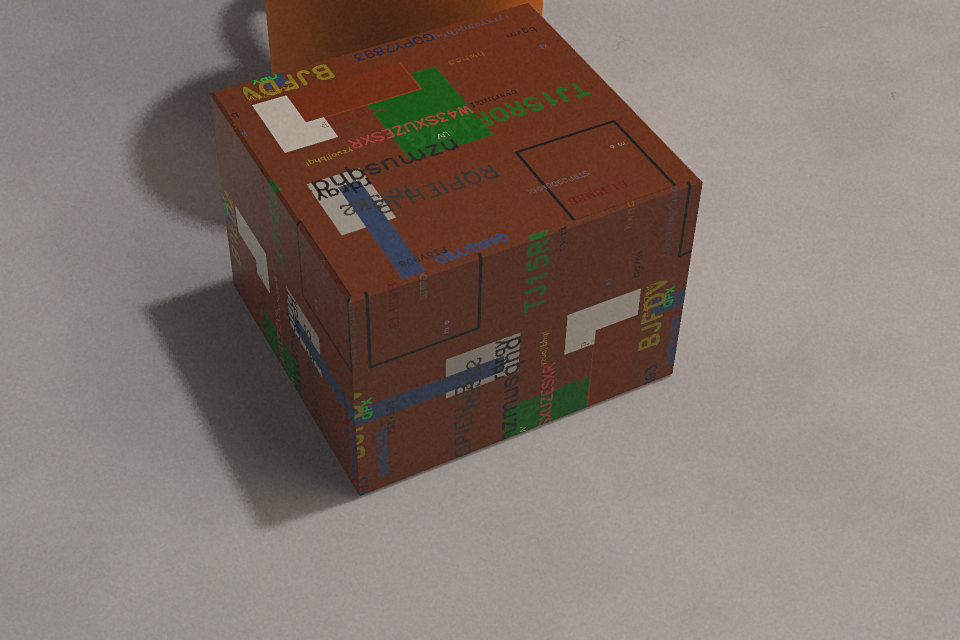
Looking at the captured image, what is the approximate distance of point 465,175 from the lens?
324 mm

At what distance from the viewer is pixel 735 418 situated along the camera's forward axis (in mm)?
358

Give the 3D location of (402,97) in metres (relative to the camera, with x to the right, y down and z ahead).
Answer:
(-0.017, -0.050, 0.343)

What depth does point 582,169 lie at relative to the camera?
1.070 feet

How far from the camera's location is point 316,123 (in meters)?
0.336

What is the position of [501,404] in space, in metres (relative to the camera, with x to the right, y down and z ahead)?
(0.005, 0.019, 0.342)

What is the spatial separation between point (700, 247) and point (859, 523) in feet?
0.305

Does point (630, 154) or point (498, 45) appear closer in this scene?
point (630, 154)

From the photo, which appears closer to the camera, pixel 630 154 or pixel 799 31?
pixel 630 154

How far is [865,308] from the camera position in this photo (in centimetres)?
38.5

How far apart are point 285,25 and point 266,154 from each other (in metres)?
0.070

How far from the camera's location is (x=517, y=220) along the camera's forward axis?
31.4 centimetres

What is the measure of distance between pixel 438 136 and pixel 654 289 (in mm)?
59

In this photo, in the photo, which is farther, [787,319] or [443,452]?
[787,319]

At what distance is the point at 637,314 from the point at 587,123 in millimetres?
44

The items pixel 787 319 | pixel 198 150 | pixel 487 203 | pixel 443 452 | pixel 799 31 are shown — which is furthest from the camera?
pixel 799 31

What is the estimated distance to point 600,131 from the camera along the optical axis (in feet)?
1.101

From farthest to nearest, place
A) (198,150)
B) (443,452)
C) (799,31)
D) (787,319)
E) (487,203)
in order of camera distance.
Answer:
1. (799,31)
2. (198,150)
3. (787,319)
4. (443,452)
5. (487,203)

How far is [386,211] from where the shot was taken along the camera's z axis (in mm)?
315

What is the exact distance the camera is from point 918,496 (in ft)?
1.125

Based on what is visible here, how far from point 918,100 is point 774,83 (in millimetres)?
42

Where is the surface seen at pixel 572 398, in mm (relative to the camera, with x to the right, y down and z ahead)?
(21, 18, 354)

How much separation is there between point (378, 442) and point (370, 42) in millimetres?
103
